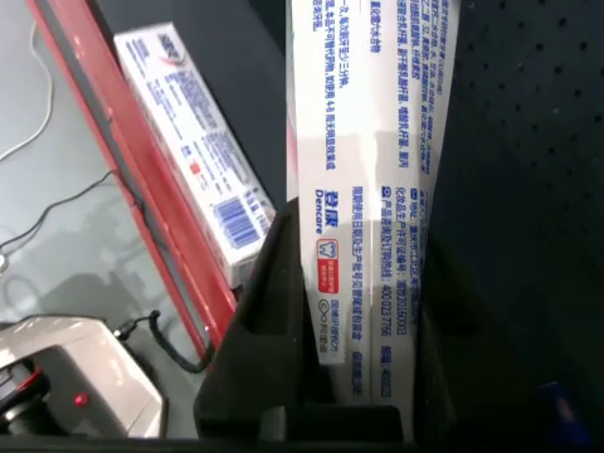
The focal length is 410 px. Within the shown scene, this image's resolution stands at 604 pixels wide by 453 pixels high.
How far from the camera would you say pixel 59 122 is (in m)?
1.313

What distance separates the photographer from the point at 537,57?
0.326 m

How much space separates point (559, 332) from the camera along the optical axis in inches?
13.71

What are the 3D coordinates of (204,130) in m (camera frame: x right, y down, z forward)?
(-0.065, -0.065, 0.279)

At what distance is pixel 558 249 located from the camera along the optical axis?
0.373 meters

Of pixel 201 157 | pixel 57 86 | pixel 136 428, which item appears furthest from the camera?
pixel 57 86

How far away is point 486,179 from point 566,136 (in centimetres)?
7.4

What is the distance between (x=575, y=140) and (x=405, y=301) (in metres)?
0.333

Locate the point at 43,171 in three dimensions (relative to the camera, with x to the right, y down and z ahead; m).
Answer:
(-0.773, -0.164, 1.258)

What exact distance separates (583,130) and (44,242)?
130.0 centimetres

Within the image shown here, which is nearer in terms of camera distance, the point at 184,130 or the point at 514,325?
the point at 184,130

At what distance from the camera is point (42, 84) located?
134.7 centimetres

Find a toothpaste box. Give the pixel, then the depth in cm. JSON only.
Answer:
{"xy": [196, 150], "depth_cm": 27.3}

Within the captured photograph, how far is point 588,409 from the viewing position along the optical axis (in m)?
0.326

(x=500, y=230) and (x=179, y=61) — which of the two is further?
(x=500, y=230)

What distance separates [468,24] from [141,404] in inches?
35.97

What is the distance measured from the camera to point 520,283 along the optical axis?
359 mm

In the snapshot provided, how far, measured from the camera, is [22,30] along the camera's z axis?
4.619 ft
